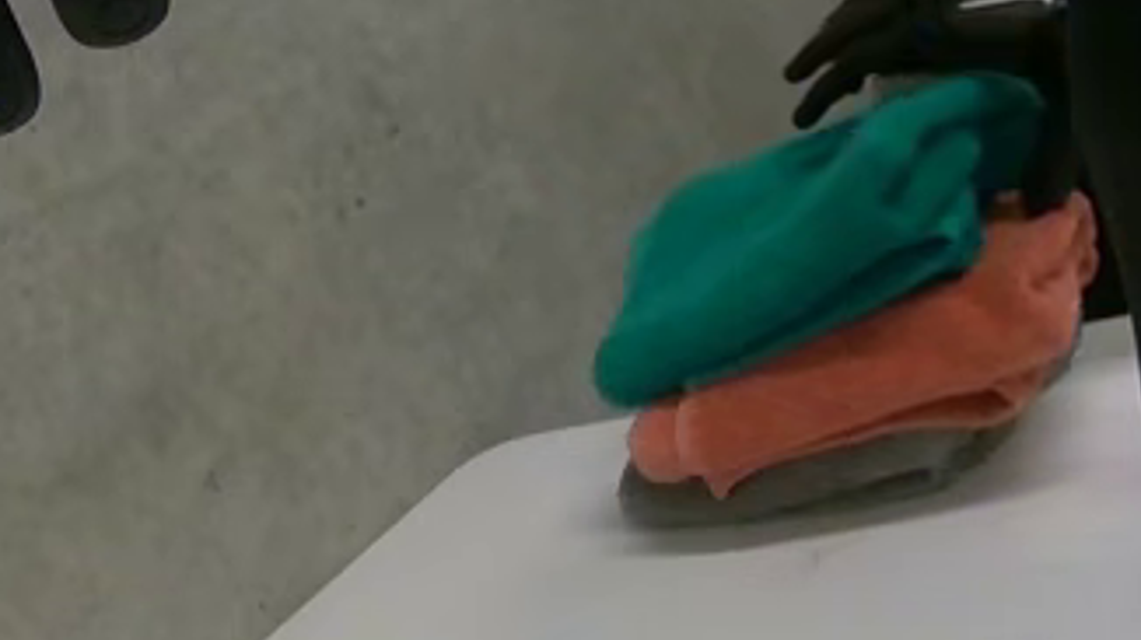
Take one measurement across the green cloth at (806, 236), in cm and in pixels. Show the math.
Physical span ≈ 22.0 cm
Edge pixels: (618, 317), (1033, 139)
Span in pixels = √((1033 - 618)² + (317 - 139)²) = 452 px
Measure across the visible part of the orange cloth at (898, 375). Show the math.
Physical span ≈ 20.7 cm
Edge pixels: (704, 481), (1095, 269)
Span in pixels = √((1095 - 704)² + (481 - 269)²) = 445 px
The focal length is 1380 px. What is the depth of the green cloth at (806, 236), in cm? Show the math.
Depth = focal length × physical span / span in pixels = 1380 × 22.0 / 452 = 67.2 cm
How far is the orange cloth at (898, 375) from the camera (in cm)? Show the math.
Depth = focal length × physical span / span in pixels = 1380 × 20.7 / 445 = 64.2 cm
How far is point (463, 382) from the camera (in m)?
1.07
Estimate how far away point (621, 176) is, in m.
1.28
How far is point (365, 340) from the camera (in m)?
1.00
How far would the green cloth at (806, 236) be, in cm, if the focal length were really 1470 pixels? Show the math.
Depth = focal length × physical span / span in pixels = 1470 × 22.0 / 452 = 71.5 cm
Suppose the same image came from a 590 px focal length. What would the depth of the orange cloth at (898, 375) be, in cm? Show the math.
Depth = focal length × physical span / span in pixels = 590 × 20.7 / 445 = 27.4 cm
